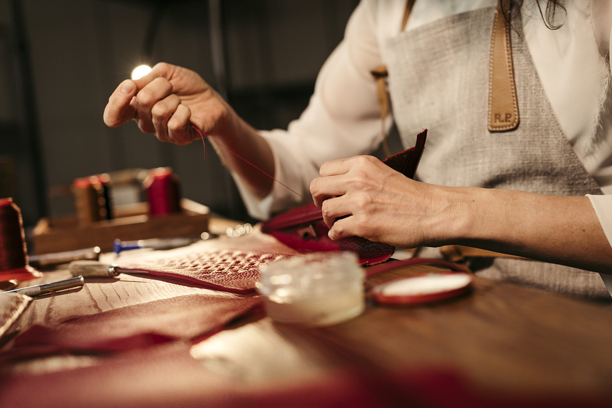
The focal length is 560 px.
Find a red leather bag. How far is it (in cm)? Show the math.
Location: (316, 230)
Edges: (291, 246), (424, 146)
Apparent size = √((424 - 291)² + (246 - 146)²) = 166 px
Physical size ≈ 15.1 cm
Depth = focal length · physical size / apparent size = 560 · 15.1 / 166 = 50.9 cm
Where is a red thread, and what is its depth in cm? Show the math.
Location: (243, 159)
Edges: (189, 125), (314, 204)
Apparent size = √((314 - 189)² + (204 - 125)²) = 148 px
Physical size ≈ 15.8 cm
Depth = focal length · physical size / apparent size = 560 · 15.8 / 148 = 59.8 cm
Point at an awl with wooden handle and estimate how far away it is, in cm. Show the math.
Location: (97, 269)
Edges: (68, 267), (147, 272)
Apparent size = √((147 - 68)² + (272 - 267)²) = 79 px
Physical size ≈ 6.8 cm
Depth = focal length · physical size / apparent size = 560 · 6.8 / 79 = 48.2 cm
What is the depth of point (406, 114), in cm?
63.1
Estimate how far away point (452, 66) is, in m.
0.587
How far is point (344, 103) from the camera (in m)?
0.730
